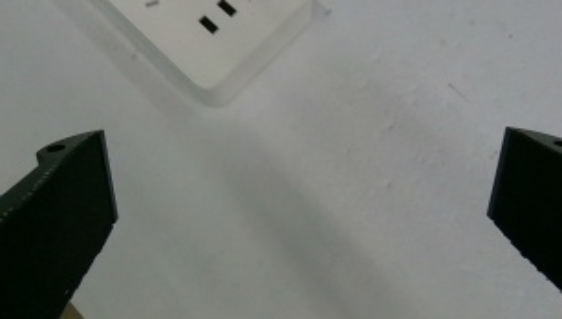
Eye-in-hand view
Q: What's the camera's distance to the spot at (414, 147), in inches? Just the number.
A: 8.9
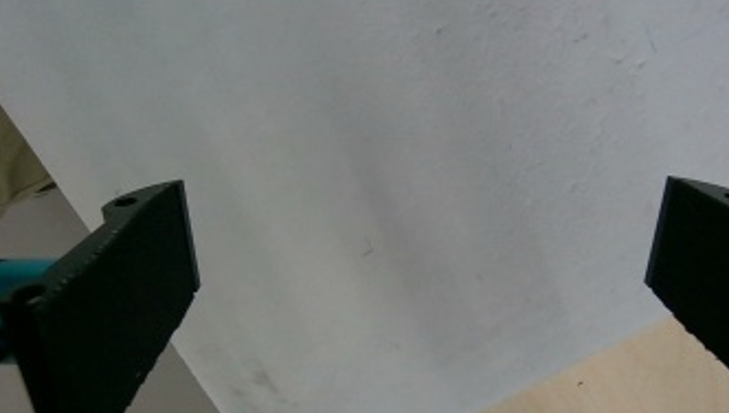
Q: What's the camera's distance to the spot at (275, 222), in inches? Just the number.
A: 8.2
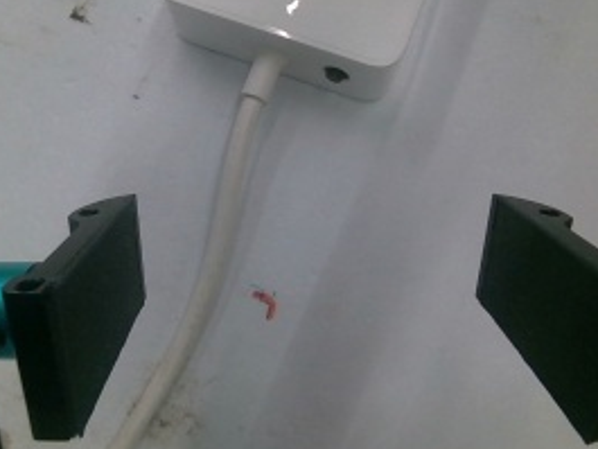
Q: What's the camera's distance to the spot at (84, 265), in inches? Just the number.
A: 3.1
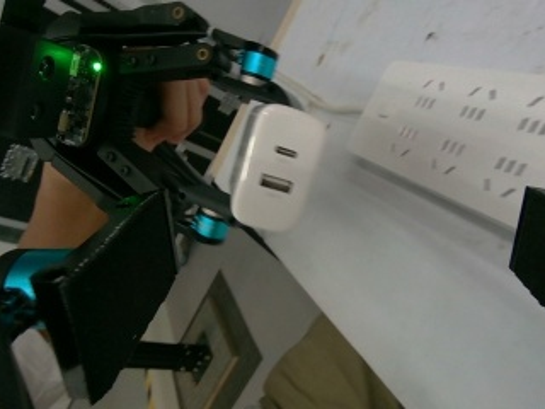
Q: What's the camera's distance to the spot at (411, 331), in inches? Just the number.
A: 9.7
